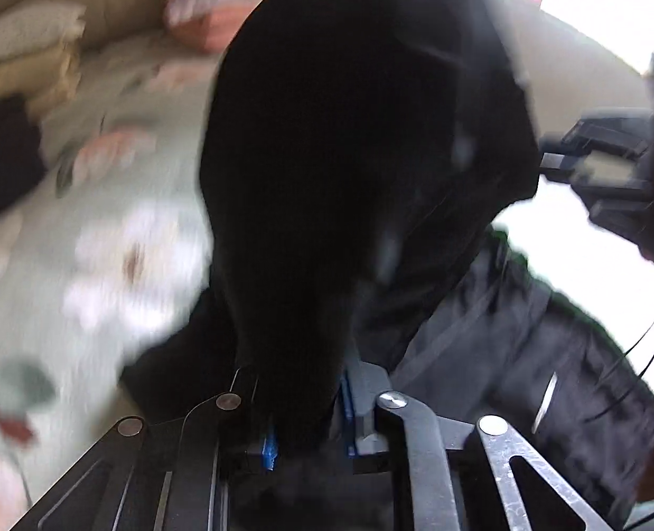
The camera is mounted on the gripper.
> What depth would a depth sensor at the camera report for the spot at pixel (285, 324)?
3.1 inches from the camera.
> Find the distance between the black garment at pixel (362, 147) and the camera.
Somewhere near 2.4 inches.
> Which is farther from the spot the photo was taken from, the spot at pixel (150, 432) or the spot at pixel (75, 402)?
The spot at pixel (75, 402), it's more distant.
> what is distance between the spot at pixel (198, 319) and the black garment at pixel (362, 147)
approx 9.3 inches
